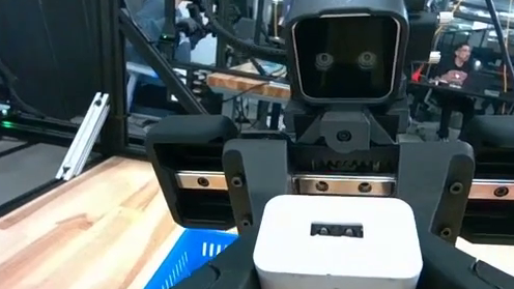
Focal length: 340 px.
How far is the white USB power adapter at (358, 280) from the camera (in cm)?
7.2
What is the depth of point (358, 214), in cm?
8.1
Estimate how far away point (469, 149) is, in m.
0.123
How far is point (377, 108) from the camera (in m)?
0.151
